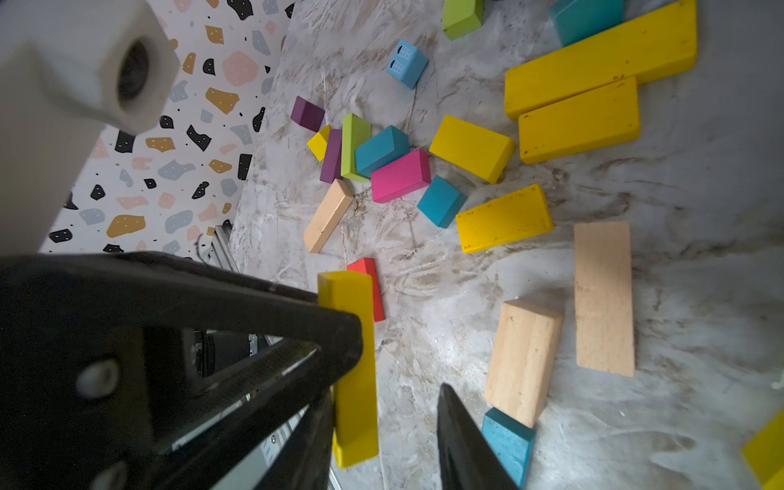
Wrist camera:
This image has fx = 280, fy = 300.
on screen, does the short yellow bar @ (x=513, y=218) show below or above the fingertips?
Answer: Above.
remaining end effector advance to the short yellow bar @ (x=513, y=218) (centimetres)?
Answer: 10.7 cm.
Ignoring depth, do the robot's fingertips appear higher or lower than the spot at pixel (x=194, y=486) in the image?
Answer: Higher.
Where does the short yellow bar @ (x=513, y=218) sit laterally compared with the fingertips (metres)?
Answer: 0.082 m right.
